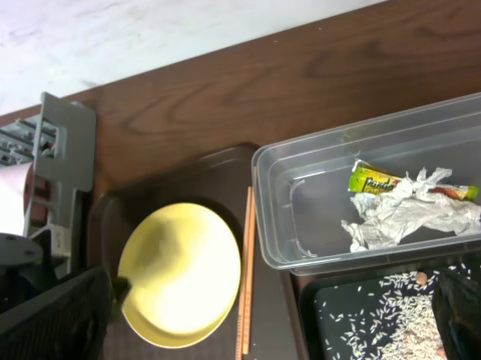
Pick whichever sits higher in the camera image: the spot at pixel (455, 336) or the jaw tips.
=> the jaw tips
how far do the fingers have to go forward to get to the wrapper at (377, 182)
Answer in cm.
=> ~27.5 cm
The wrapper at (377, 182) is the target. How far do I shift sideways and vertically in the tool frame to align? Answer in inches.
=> right by 4.9 in and down by 3.6 in
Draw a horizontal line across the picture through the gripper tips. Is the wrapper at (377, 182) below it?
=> no
